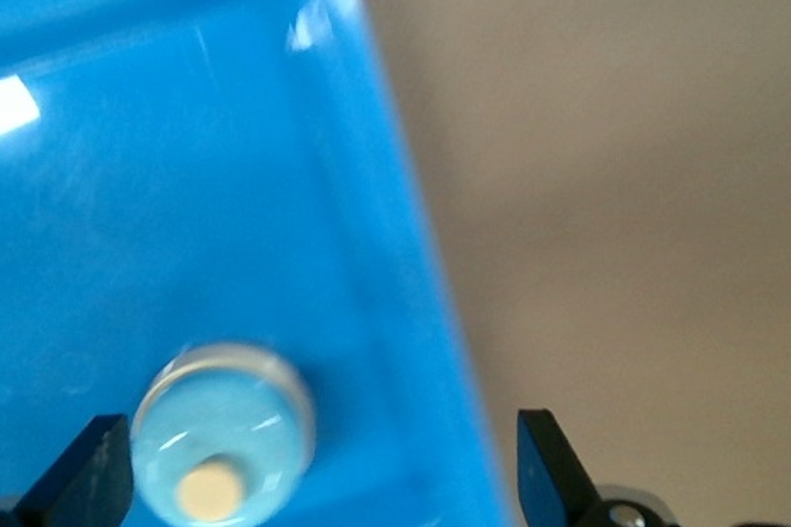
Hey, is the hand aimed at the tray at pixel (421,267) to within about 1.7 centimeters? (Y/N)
N
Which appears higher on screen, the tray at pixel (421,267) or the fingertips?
the tray at pixel (421,267)
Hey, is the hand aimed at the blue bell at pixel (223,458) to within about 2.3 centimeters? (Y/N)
N
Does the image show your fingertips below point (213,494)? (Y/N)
N
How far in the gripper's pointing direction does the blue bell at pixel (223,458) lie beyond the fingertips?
4.6 centimeters
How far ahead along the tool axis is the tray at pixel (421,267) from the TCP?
5.3 centimeters
